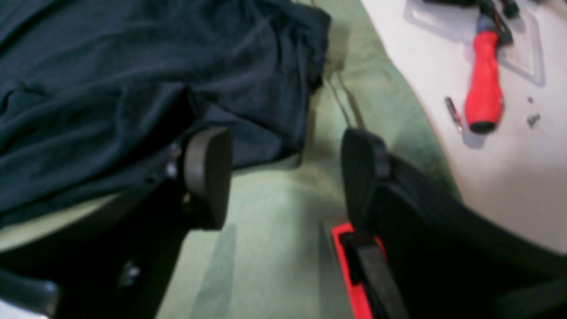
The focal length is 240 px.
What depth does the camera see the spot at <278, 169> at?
17.0 cm
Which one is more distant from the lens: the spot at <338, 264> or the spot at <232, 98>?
The spot at <232, 98>
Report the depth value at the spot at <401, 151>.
17.2 cm
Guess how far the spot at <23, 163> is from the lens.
16.4 cm
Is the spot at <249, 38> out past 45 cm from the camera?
No
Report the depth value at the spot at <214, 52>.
19.4 cm
